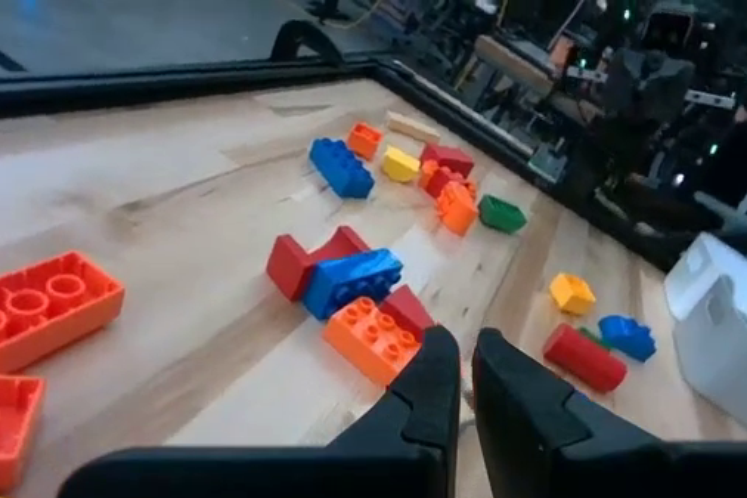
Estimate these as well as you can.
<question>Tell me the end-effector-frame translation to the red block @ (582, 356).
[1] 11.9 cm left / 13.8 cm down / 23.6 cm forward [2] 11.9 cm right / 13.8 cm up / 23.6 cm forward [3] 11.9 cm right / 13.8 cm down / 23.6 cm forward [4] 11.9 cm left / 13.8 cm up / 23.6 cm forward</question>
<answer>3</answer>
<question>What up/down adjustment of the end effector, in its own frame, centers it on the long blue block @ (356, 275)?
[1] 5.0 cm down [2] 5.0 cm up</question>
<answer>1</answer>
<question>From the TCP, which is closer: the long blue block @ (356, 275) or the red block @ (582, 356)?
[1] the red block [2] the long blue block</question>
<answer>2</answer>
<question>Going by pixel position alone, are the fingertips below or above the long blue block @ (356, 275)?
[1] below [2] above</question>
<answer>1</answer>
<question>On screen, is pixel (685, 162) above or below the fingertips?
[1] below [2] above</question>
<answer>2</answer>
